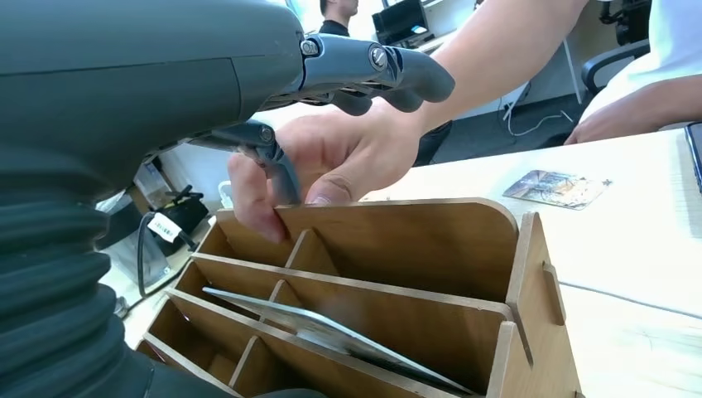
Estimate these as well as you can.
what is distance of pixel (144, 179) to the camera approximately 908 millimetres
